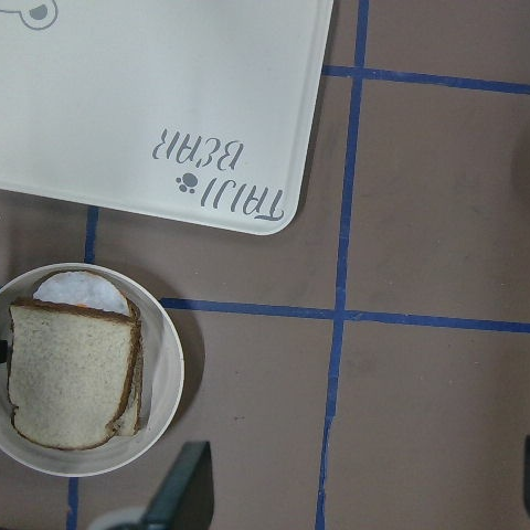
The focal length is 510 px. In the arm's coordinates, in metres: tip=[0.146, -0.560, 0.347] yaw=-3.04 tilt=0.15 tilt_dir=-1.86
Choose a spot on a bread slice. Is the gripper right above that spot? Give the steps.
Bread slice: at (75, 353)
Going straight down, the gripper lands at: (320, 334)
Offset right in the image ≈ -0.221 m
Offset up in the image ≈ -0.008 m
Image right, in the arm's axes = (cos(yaw), sin(yaw)) = (cos(-3.04), sin(-3.04)) = (-0.995, -0.101)
Image up, in the arm's axes = (-sin(yaw), cos(yaw)) = (0.101, -0.995)
Move = offset right × image right + offset up × image up = -0.221 × (-0.995, -0.101) + (-0.008) × (0.101, -0.995) = (0.219, 0.030) m
New position = tip + move = (0.146, -0.560) + (0.219, 0.030) = (0.365, -0.530) m
Distance to move = √(0.219² + 0.030²) = 0.221 m
Lined up (within 0.02 m)? 0.221 ≥ 0.02, so no
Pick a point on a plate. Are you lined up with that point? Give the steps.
Plate: at (163, 363)
Going straight down, the gripper lands at: (320, 334)
Offset right in the image ≈ -0.153 m
Offset up in the image ≈ -0.025 m
Image right, in the arm's axes = (cos(yaw), sin(yaw)) = (cos(-3.04), sin(-3.04)) = (-0.995, -0.101)
Image up, in the arm's axes = (-sin(yaw), cos(yaw)) = (0.101, -0.995)
Move = offset right × image right + offset up × image up = -0.153 × (-0.995, -0.101) + (-0.025) × (0.101, -0.995) = (0.150, 0.040) m
New position = tip + move = (0.146, -0.560) + (0.150, 0.040) = (0.296, -0.520) m
Distance to move = √(0.150² + 0.040²) = 0.155 m
Lined up (within 0.02 m)? 0.155 ≥ 0.02, so no
